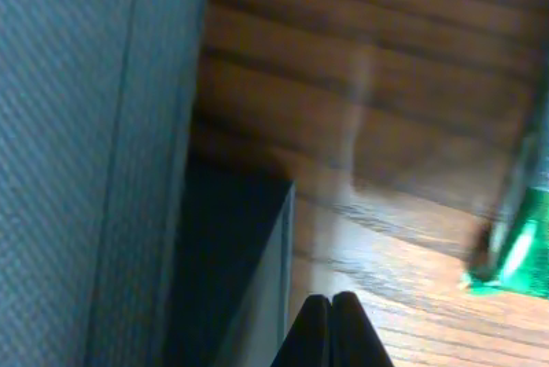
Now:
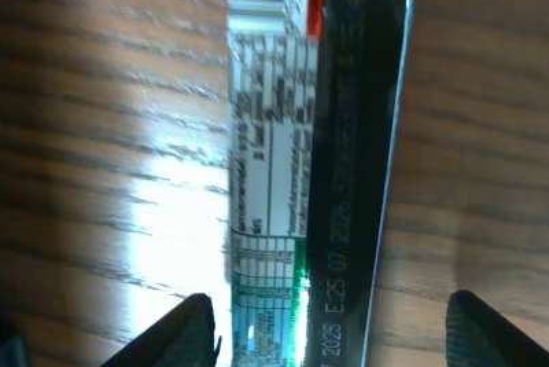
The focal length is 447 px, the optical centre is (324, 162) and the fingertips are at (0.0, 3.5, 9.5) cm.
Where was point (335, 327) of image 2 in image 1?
out of view
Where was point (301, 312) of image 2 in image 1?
out of view
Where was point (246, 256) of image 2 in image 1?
out of view
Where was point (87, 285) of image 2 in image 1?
[350, 117]
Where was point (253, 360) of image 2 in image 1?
out of view
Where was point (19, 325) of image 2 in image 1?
[289, 169]
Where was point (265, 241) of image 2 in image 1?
out of view
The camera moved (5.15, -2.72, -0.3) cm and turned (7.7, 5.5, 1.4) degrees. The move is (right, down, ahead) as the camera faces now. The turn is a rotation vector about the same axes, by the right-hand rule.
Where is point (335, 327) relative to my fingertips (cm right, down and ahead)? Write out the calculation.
In image 1: out of view, so can't triangulate
Estimated depth ≈ 8.6 cm
Right of the camera = (x − centre x) × depth ÷ focal length = (335 − 324) × 8.6 ÷ 447 = 0.2 cm
Down from the camera = (y − centre y) × depth ÷ focal length = (327 − 162) × 8.6 ÷ 447 = 3.2 cm
Offset = (right, down, depth) − fingertips = (0.2, 3.2, 8.6) − (0.0, 3.5, 9.5) = (0.2, -0.3, -0.9) cm
Between the fingers? yes
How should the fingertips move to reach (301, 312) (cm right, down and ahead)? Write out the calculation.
In image 1: out of view, so can't triangulate
Estimated depth ≈ 8.4 cm
Right of the camera = (x − centre x) × depth ÷ focal length = (301 − 324) × 8.4 ÷ 447 = -0.4 cm
Down from the camera = (y − centre y) × depth ÷ focal length = (312 − 162) × 8.4 ÷ 447 = 2.8 cm
Offset = (right, down, depth) − fingertips = (-0.4, 2.8, 8.4) − (0.0, 3.5, 9.5) = (-0.4, -0.7, -1.1) cm
Between the fingers? maybe
